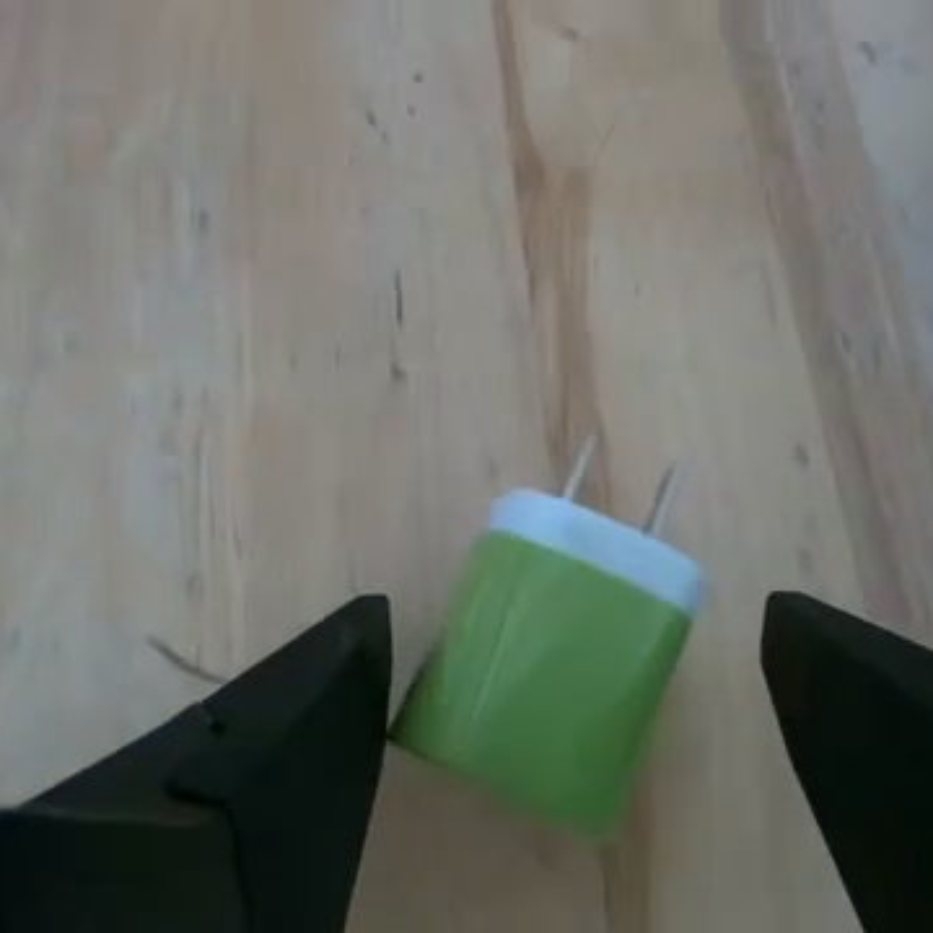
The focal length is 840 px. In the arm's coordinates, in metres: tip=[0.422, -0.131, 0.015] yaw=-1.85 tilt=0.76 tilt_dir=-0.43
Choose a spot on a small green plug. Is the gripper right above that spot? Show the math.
Small green plug: pixel (548, 672)
Where the gripper would land: (574, 621)
Error right in the image ≈ -0.006 m
Error up in the image ≈ -0.009 m
Image right, in the arm's axes = (cos(yaw), sin(yaw)) = (cos(-1.85), sin(-1.85)) = (-0.276, -0.961)
Image up, in the arm's axes = (-sin(yaw), cos(yaw)) = (0.961, -0.276)
Move = error right × image right + error up × image up = -0.006 × (-0.276, -0.961) + (-0.009) × (0.961, -0.276) = (-0.007, 0.008) m
New position = tip + move = (0.422, -0.131) + (-0.007, 0.008) = (0.415, -0.123) m
Length of the move = √((-0.007)² + 0.008²) = 0.011 m
Lined up (within 0.02 m)? 0.011 < 0.02, so yes
